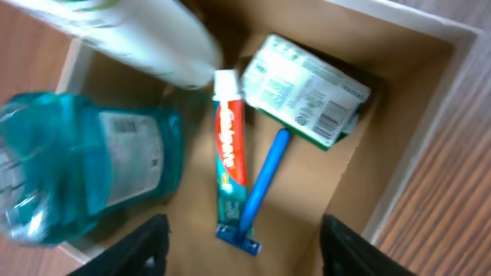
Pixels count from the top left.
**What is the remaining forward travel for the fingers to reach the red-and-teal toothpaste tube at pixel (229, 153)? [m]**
0.103 m along the approach axis.

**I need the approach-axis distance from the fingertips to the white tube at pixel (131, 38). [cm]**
That'd be 3.9 cm.

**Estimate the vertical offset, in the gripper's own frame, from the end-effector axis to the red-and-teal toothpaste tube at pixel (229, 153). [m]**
It's 0.026 m down.

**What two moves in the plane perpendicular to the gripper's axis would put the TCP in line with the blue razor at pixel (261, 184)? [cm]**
Move the gripper 1.5 cm right and 5.7 cm down.

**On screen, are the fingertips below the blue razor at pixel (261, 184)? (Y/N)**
Y.

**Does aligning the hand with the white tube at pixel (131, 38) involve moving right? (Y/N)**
N.

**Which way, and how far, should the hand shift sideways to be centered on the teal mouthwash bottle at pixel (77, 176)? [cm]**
It's 8.3 cm left.

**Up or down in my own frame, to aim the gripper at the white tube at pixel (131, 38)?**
Shift up.

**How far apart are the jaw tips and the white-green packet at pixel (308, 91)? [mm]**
That's about 123 mm.

